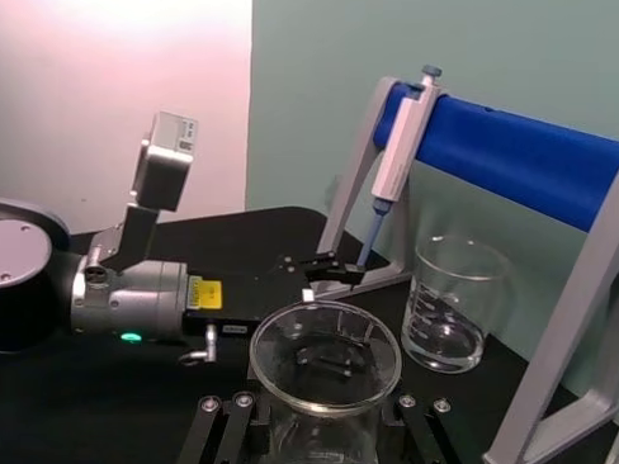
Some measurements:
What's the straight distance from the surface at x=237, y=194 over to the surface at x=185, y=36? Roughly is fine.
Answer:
approximately 37 centimetres
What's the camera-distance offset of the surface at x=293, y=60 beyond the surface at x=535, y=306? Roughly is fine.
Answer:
approximately 35 centimetres
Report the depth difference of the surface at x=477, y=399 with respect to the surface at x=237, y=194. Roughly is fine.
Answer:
approximately -67 centimetres
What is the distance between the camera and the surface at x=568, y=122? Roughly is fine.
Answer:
approximately 48 centimetres
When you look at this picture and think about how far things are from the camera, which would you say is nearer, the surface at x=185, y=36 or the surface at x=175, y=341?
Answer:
the surface at x=175, y=341
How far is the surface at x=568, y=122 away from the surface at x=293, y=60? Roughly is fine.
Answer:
approximately 54 centimetres
